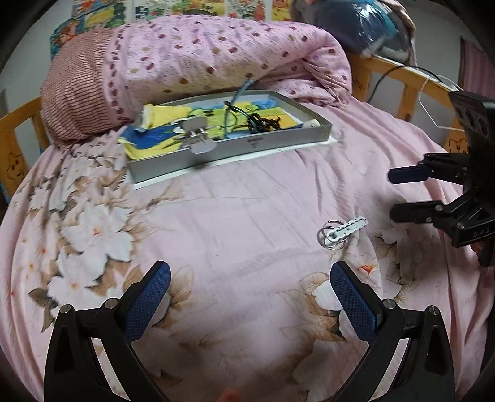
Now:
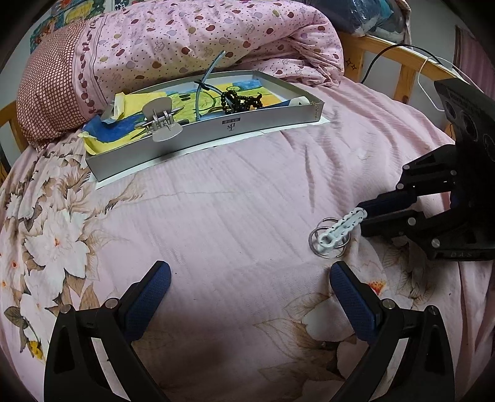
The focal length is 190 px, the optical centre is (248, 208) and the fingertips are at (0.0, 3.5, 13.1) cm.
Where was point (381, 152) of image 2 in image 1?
[380, 168]
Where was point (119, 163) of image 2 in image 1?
[157, 169]
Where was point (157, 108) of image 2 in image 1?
[194, 124]
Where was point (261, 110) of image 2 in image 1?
[280, 131]
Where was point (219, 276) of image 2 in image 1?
[249, 258]
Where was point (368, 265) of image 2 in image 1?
[364, 255]
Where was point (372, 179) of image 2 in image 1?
[370, 190]
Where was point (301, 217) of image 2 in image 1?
[311, 219]
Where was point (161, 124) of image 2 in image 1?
[198, 139]
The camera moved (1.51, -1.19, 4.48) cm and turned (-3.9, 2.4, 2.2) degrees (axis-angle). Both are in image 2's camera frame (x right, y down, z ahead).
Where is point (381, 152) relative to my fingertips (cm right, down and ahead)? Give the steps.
Match in image 1: (380, 168)
Lens distortion: noticeable, but triangulation still works here
Without the rotation = (380, 168) rotated by (3.9, -2.4, -2.2) degrees = (369, 151)
Parallax in x = 369 - 381 = -12 px
Pixels from centre = 369 - 248 = 121 px
Depth = (focal length * move right - pixels from centre * move ahead) / parallax = (190 * 1.51 - 121 * 4.48) / (-12) = (286.9 - 542.08) / (-12) = -255.18 / (-12) = 21.3 cm
Right of the camera: about 19.0 cm
Down from the camera: about -8.0 cm
From the fingertips = (right, down, depth) - fingertips = (19.0, -8.0, 21.3) - (0.0, 3.5, 13.1) = (19.0, -11.5, 8.2) cm
If I closed now, would that point be between the fingertips? no
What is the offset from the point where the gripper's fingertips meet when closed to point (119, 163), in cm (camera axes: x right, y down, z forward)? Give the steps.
Match in image 1: (157, 169)
Lens distortion: too large to triangulate
Depth: about 17.8 cm
Right of the camera: about -14.9 cm
Down from the camera: about -5.2 cm
From the fingertips = (right, down, depth) - fingertips = (-14.9, -5.2, 17.8) - (0.0, 3.5, 13.1) = (-14.9, -8.7, 4.7) cm
If I closed now, would that point be between the fingertips? no
